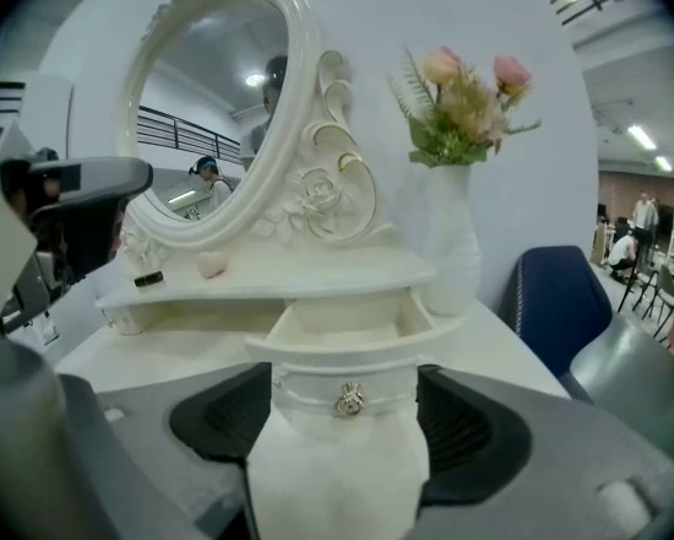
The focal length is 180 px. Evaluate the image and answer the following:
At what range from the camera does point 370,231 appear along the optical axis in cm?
29.1

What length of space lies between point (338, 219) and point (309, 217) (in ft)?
0.154

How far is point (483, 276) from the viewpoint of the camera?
1.117ft

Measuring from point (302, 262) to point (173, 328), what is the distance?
29.9 centimetres

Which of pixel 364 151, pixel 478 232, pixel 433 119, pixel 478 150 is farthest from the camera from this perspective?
pixel 478 232

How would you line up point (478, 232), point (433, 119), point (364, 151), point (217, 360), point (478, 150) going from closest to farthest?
point (478, 150), point (433, 119), point (217, 360), point (364, 151), point (478, 232)

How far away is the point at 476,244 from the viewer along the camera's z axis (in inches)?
8.29

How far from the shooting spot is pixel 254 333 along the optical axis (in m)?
0.266

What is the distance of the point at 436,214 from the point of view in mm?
223

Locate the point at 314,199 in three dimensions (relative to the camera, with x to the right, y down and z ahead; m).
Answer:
(-0.034, -0.105, 0.264)

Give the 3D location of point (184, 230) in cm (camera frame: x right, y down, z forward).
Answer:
(-29.9, -7.9, 30.1)

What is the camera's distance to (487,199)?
277 mm

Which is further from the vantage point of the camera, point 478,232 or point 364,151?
point 478,232

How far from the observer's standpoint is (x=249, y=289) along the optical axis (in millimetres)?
203

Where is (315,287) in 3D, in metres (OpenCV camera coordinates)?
(-0.022, 0.018, 0.185)

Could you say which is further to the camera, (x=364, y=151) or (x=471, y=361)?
(x=364, y=151)

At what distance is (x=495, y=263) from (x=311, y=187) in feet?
1.317

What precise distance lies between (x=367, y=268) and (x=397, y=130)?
216 millimetres

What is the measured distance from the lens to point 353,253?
11.47 inches

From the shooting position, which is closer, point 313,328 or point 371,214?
point 313,328

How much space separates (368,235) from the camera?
0.294 m

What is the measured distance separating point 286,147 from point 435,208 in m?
0.233

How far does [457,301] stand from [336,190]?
0.235 m
